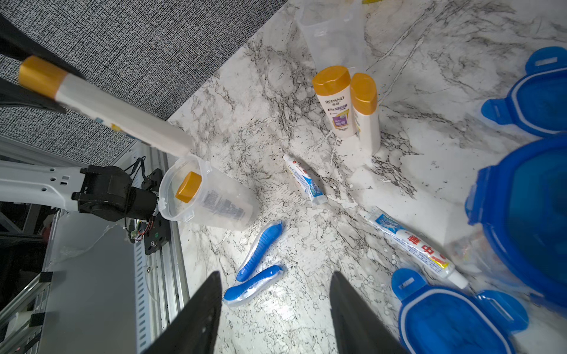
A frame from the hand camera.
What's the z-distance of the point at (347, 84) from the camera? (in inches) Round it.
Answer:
9 inches.
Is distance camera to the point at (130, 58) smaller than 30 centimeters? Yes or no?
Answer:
No.
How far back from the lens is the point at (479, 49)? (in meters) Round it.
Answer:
0.28 meters.
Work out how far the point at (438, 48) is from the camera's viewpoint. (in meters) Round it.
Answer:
0.31 meters.
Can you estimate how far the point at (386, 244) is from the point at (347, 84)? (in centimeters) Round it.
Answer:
19 centimeters.
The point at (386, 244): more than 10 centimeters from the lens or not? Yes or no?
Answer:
Yes.
